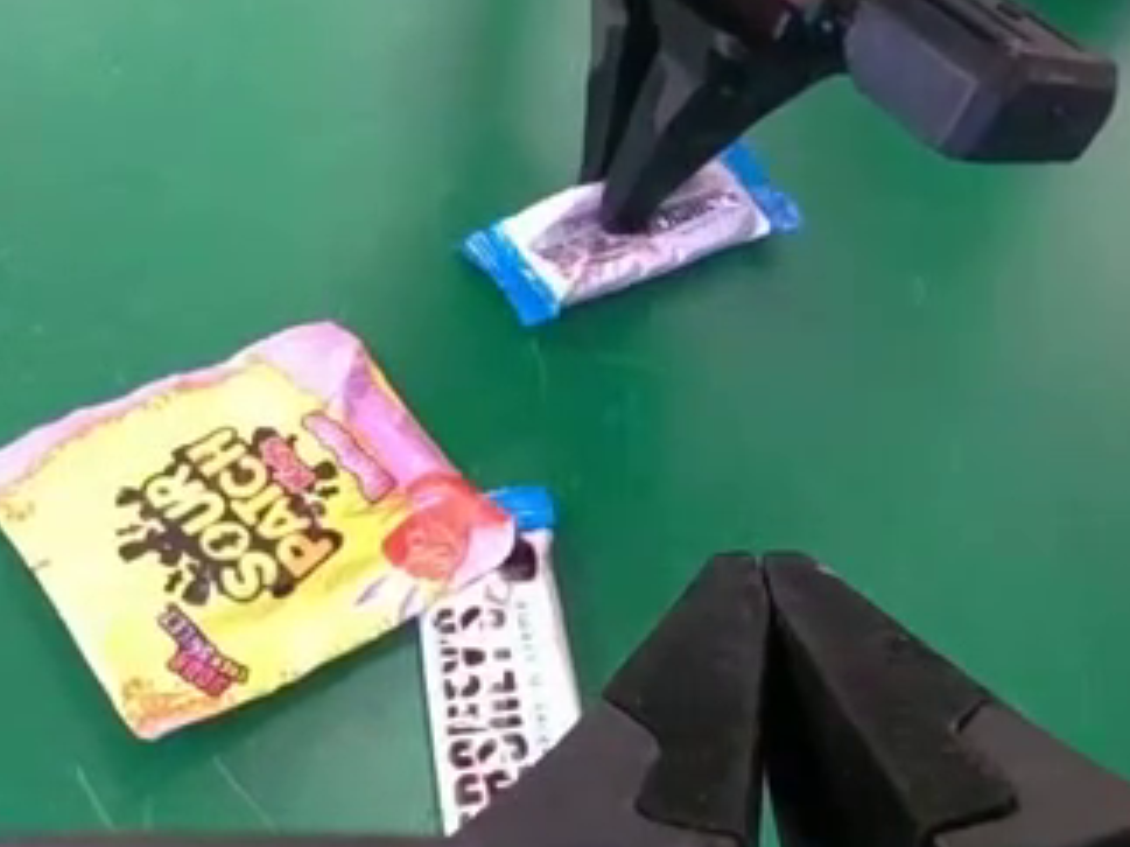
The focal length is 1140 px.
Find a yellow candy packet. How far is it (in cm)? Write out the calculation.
Location: (243, 519)
Edge pixels: (56, 608), (416, 428)
Span in the image = √((416 - 56)² + (608 - 428)²) = 402 px
True span ≈ 7.6 cm
Depth = focal length · true span / span in the image = 1140 · 7.6 / 402 = 21.6 cm
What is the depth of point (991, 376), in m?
0.316
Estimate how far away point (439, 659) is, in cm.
21.7
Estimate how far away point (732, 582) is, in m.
0.098
